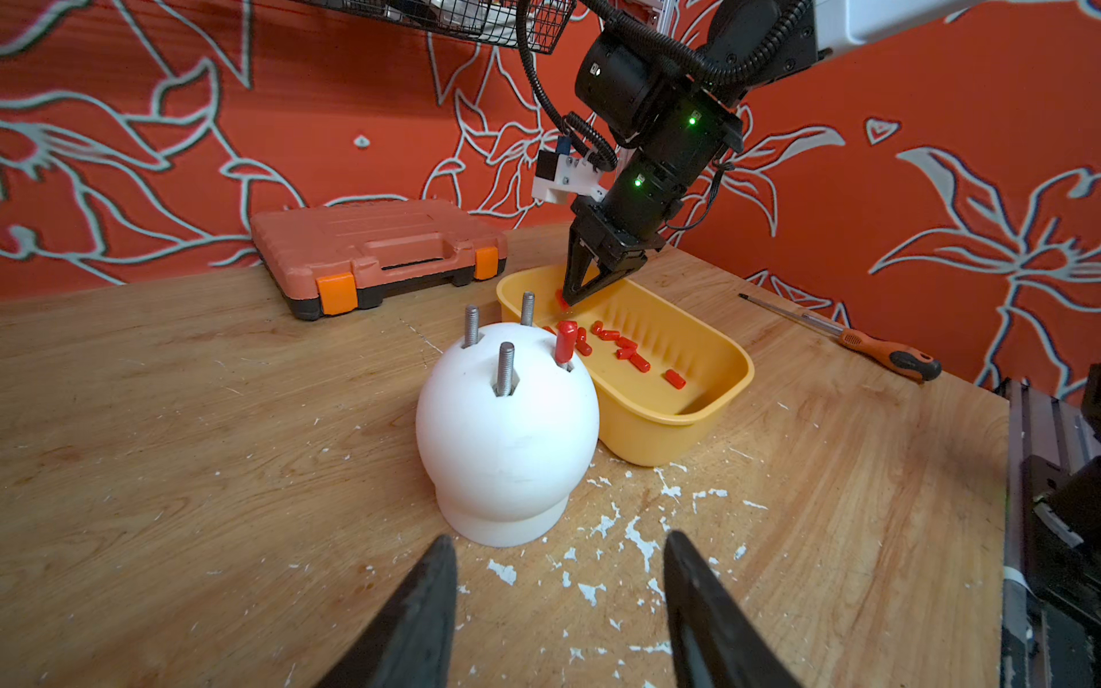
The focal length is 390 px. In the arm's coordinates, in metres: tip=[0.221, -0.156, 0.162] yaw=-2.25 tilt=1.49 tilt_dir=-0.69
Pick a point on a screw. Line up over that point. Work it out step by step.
Screw: at (502, 390)
Going straight down, the gripper lands: below the image
Error right in the image ~ -0.024 m
Error up in the image ~ 0.105 m
Image right, in the arm's axes = (cos(yaw), sin(yaw)) = (cos(-2.25), sin(-2.25)) = (-0.628, -0.778)
Image up, in the arm's axes = (-sin(yaw), cos(yaw)) = (0.778, -0.628)
Move = error right * image right + error up * image up = -0.024 * (-0.628, -0.778) + 0.105 * (0.778, -0.628) = (0.097, -0.047) m
Goal = tip + move = (0.221, -0.156) + (0.097, -0.047) = (0.318, -0.203) m
Length of the move = sqrt(0.097**2 + (-0.047)**2) = 0.108 m
Lined up before the move (within 0.02 m)? 0.108 >= 0.02, so no
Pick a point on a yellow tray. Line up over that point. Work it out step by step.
Yellow tray: at (655, 419)
Going straight down, the gripper lands: below the image
Error right in the image ~ 0.080 m
Error up in the image ~ 0.147 m
Image right, in the arm's axes = (cos(yaw), sin(yaw)) = (cos(-2.25), sin(-2.25)) = (-0.628, -0.778)
Image up, in the arm's axes = (-sin(yaw), cos(yaw)) = (0.778, -0.628)
Move = error right * image right + error up * image up = 0.080 * (-0.628, -0.778) + 0.147 * (0.778, -0.628) = (0.064, -0.155) m
Goal = tip + move = (0.221, -0.156) + (0.064, -0.155) = (0.285, -0.311) m
Length of the move = sqrt(0.064**2 + (-0.155)**2) = 0.168 m
Lined up before the move (within 0.02 m)? 0.168 >= 0.02, so no
